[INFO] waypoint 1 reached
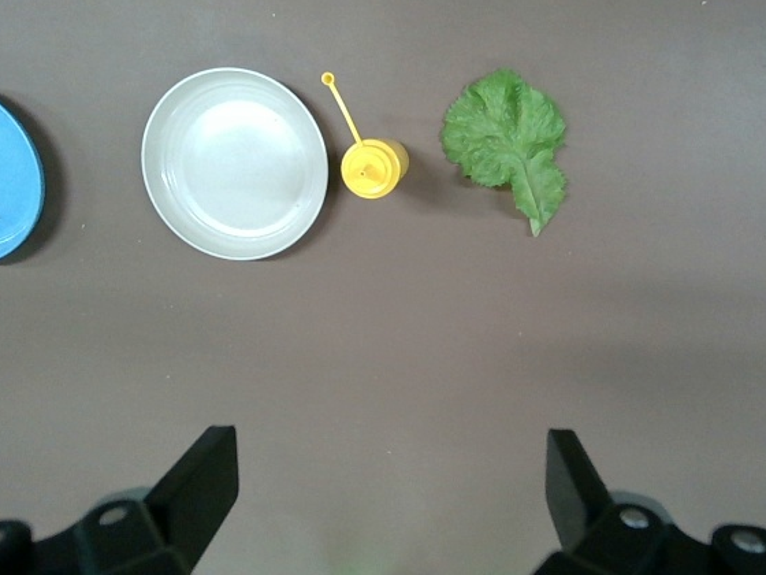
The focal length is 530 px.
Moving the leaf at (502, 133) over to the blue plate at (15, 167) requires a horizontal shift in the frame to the left.
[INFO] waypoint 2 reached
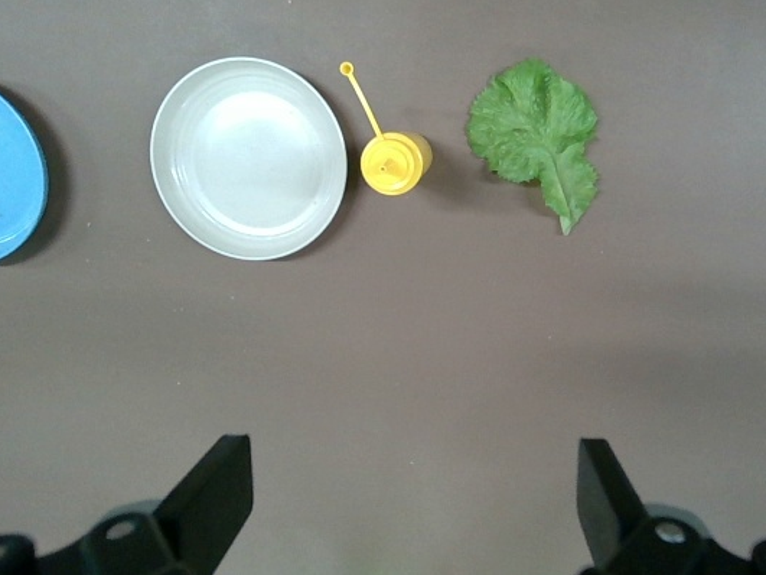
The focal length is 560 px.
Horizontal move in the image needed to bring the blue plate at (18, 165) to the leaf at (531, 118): right.
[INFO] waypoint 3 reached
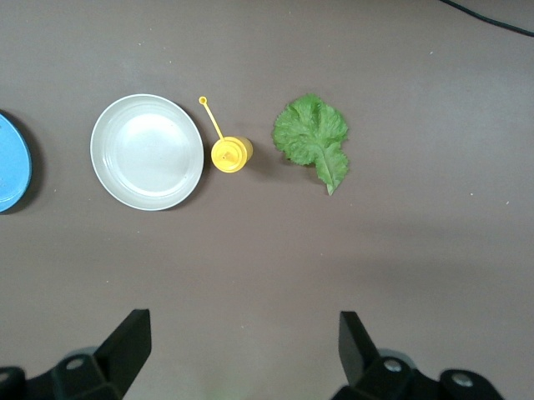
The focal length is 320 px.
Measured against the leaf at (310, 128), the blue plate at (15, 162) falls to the left in the image.
